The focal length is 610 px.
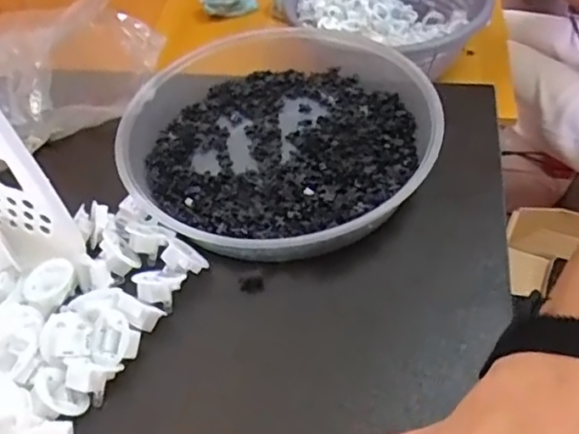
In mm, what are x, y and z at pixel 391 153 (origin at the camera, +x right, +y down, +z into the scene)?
(75, -47, 448)

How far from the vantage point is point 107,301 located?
0.367 metres

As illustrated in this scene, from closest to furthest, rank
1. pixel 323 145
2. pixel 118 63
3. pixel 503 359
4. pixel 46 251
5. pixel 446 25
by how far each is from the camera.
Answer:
pixel 503 359, pixel 46 251, pixel 323 145, pixel 118 63, pixel 446 25

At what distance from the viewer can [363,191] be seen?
41.9cm

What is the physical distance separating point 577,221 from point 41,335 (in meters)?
0.752

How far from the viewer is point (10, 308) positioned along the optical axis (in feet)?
1.214

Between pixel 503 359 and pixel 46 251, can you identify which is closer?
pixel 503 359

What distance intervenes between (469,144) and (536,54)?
671mm

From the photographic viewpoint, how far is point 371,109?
48.7 centimetres

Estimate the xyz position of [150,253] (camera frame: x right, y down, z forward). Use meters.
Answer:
(-0.093, 0.025, 0.408)

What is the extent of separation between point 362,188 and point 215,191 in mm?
106

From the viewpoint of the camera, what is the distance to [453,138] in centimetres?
44.9

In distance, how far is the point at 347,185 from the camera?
42.8cm

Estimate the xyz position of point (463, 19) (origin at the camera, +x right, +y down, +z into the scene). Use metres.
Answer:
(0.267, -0.304, 0.936)

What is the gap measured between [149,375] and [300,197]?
0.501 ft

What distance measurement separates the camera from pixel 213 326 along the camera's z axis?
41.7 centimetres

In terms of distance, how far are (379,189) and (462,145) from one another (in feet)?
0.258

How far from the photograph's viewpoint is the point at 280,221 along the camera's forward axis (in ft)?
1.368

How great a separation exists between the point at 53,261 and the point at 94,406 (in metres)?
0.100

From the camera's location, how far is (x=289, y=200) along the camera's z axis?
422 mm

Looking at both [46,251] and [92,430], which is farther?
[46,251]

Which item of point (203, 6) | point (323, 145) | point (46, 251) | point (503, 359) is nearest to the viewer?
point (503, 359)

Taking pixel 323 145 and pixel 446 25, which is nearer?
pixel 323 145
